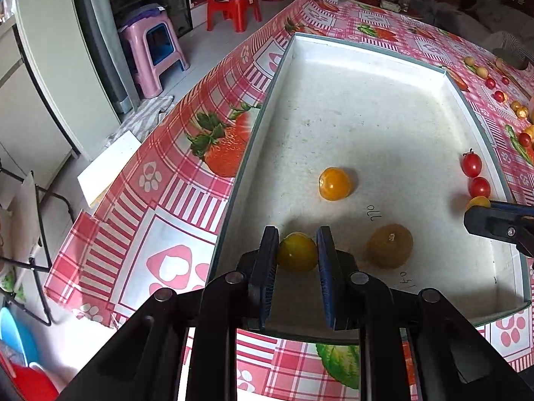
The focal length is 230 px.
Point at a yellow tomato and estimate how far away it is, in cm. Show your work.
Location: (297, 252)
Endpoints: (297, 231), (297, 272)
Span in pixels = 272 − 231 = 41 px
Real span ≈ 2.1 cm
Distance from the camera = focal length × real span / span in pixels = 230 × 2.1 / 41 = 11.8 cm
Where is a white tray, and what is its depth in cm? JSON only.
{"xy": [365, 103], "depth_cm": 22.6}
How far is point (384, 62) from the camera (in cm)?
25.6
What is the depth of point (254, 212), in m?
0.148
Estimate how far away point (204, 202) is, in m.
0.148
